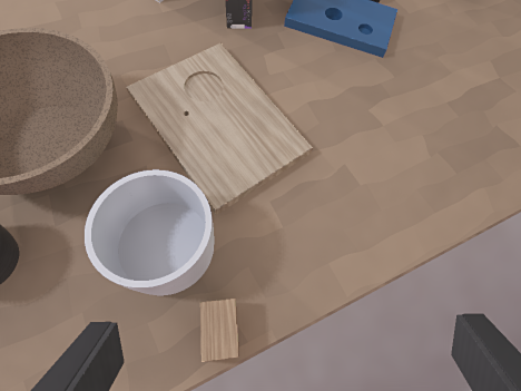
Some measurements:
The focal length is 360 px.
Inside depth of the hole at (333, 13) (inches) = 0.4
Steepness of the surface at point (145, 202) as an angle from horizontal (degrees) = 85
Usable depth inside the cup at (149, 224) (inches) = 1.6
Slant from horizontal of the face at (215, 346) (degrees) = 0
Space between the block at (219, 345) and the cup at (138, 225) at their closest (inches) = 0.6
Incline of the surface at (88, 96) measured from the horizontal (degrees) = 49
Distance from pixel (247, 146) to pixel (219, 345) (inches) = 5.6
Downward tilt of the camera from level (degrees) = 67
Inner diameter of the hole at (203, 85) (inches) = 1.3
